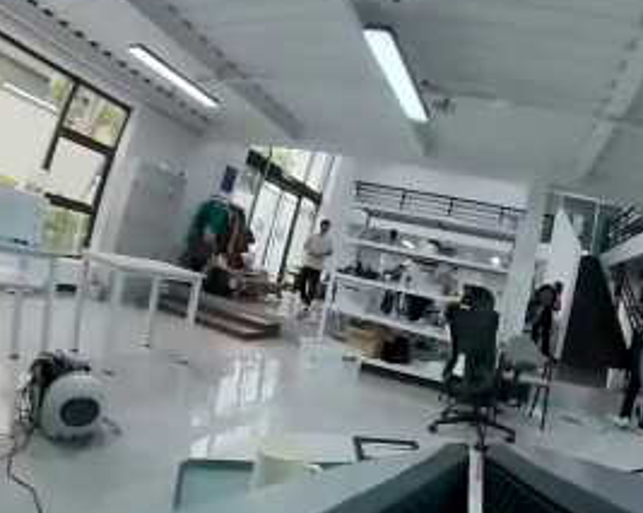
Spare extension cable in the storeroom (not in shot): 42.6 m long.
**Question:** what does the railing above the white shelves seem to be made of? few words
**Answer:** dark metal, by the look of it

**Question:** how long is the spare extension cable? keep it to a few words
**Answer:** 42.6 m

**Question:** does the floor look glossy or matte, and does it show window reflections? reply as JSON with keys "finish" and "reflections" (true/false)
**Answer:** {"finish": "glossy", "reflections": true}

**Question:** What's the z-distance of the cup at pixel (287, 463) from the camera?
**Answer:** 1.6 feet

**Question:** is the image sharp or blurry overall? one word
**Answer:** Blurry

